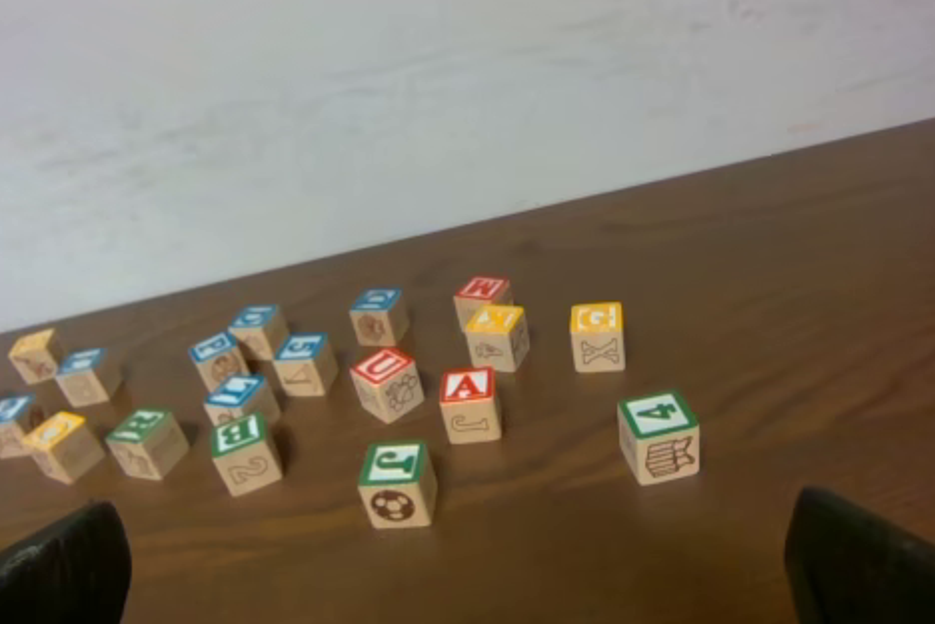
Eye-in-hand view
**Question:** Taking horizontal pixel position as a number rising toward the right, does the block at x=658, y=421 score higher than the cube at x=244, y=455?
**Answer:** yes

**Question:** To approach the block at x=658, y=421 from the side facing the cube at x=244, y=455, do I come in from the left or right, in the camera view?
**Answer:** left

